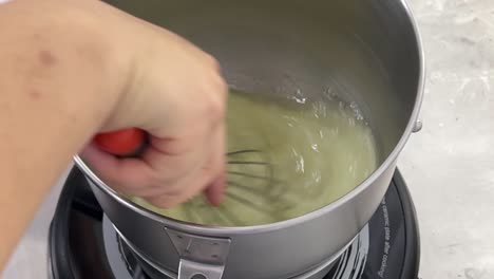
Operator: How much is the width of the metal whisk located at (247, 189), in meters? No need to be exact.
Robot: I'd put it at 0.06 m.
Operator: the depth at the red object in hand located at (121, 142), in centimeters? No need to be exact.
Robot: About 54 cm from the camera.
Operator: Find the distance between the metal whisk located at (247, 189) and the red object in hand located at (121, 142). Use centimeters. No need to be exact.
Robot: I get 26 cm.
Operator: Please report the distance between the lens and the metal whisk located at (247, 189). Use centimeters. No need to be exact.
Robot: Depth: 79 cm.
